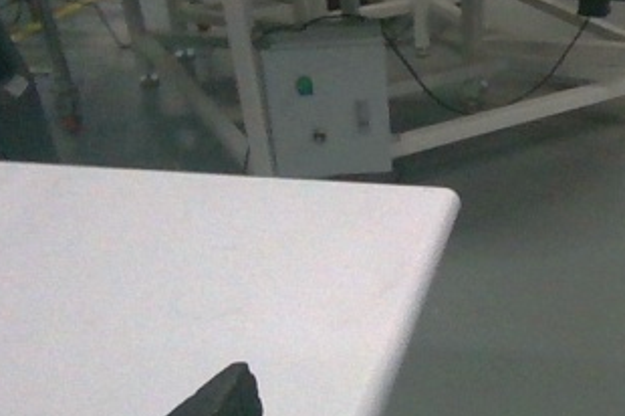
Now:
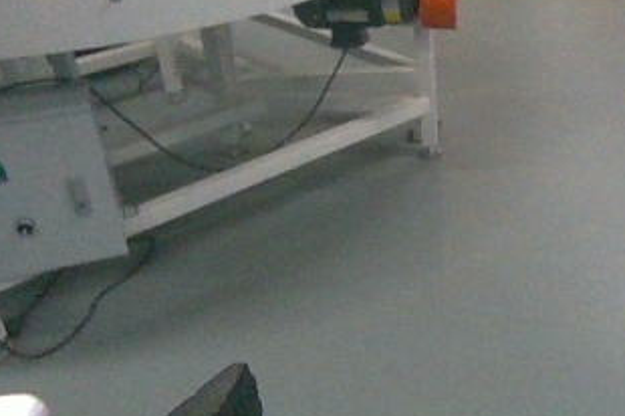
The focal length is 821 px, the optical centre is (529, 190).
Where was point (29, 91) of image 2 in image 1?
[336, 23]
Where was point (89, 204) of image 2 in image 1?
[369, 125]
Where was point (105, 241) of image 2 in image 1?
[375, 158]
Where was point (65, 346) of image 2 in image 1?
hidden
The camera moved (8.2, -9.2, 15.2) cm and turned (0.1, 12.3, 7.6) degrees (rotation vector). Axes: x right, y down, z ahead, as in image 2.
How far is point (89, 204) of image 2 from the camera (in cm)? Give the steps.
Match in image 1: (369, 125)
Lens distortion: small
Without the rotation = (369, 125) rotated by (-0.1, -12.3, -7.6) degrees = (168, 157)
Shift in x = 168 - 89 = 79 px
Pixels from centre = 168 - 529 = -361 px
Depth = (focal length × move right - pixels from centre × move ahead) / shift = (821 × 8.2 - (-361) × 15.2) / 79 = (6732.2 - (-5487.2)) / 79 = 12219.4 / 79 = 154.7 cm
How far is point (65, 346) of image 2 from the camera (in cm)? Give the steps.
Match in image 1: hidden, so can't triangulate
Depth ≈ 161.5 cm
